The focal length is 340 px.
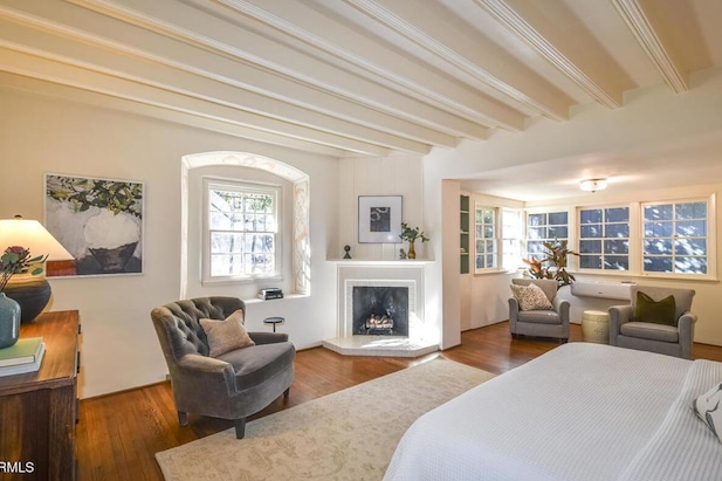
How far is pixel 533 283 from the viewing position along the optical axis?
537cm

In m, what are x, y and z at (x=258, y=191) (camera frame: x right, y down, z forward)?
(-1.34, -0.64, 4.40)

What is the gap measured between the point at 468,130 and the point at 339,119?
1.39 meters

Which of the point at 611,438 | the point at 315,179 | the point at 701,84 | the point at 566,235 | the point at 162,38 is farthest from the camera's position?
the point at 566,235

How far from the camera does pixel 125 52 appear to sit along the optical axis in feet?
7.69

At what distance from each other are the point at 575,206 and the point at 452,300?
10.6ft

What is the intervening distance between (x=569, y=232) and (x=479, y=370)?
3761 mm

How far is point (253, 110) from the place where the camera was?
2.93 m

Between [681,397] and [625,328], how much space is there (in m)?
2.96

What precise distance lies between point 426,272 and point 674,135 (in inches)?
109

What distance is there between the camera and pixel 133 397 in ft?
9.97

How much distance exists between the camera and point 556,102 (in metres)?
3.06

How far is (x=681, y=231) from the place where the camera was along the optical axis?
503cm

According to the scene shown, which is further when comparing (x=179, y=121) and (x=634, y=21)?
(x=179, y=121)

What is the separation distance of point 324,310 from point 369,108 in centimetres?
267

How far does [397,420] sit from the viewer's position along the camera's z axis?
265cm

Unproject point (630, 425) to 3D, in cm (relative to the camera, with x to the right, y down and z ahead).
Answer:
(112, 77, 143)

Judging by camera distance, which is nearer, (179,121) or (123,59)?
(123,59)

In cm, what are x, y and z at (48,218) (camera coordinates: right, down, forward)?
(-259, -18, 280)

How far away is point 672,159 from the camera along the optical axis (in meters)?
3.45

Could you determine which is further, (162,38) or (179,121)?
(179,121)

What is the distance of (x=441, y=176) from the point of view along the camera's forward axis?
14.7 feet

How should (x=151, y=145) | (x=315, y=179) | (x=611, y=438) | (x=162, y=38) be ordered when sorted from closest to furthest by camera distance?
(x=611, y=438), (x=162, y=38), (x=151, y=145), (x=315, y=179)
